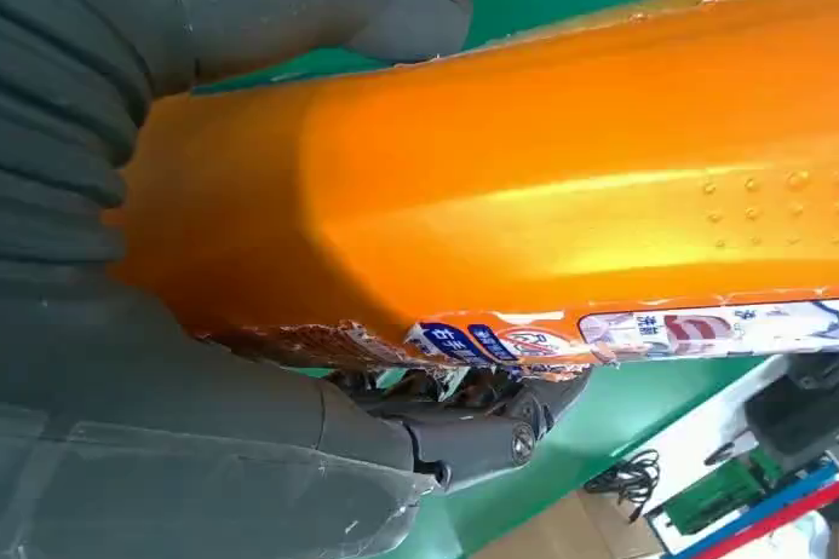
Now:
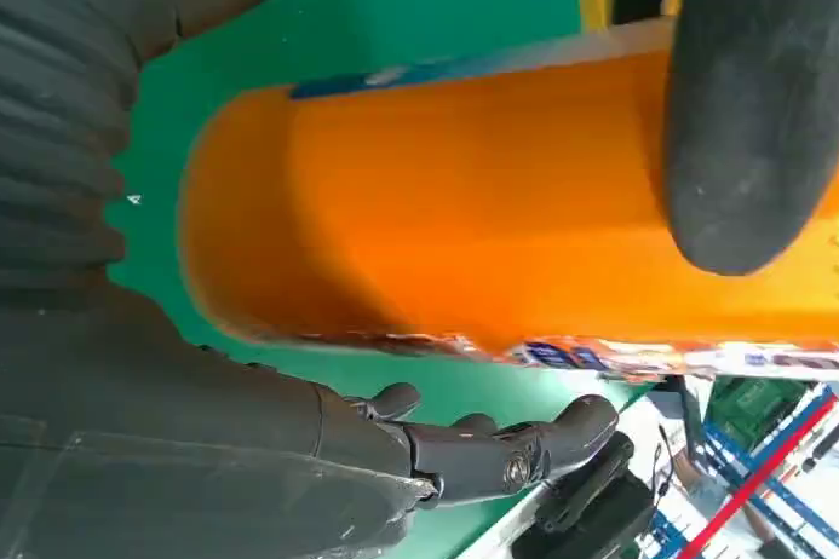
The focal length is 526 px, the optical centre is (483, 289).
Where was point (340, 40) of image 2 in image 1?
out of view
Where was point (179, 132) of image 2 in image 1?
out of view
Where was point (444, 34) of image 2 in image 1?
out of view
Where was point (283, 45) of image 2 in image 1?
out of view
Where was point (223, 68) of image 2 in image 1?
out of view
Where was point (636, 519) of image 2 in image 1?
out of view
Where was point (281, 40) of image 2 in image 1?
out of view
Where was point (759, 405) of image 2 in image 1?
out of view
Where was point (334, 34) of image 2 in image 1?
out of view
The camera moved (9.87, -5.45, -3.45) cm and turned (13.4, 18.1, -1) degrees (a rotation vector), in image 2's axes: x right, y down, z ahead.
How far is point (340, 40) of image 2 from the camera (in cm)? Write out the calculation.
Same point in image 1: out of view, so can't triangulate
Depth by eye ≈ 24.0 cm
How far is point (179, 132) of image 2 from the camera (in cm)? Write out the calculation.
Same point in image 1: out of view, so can't triangulate
Depth by eye ≈ 22.2 cm
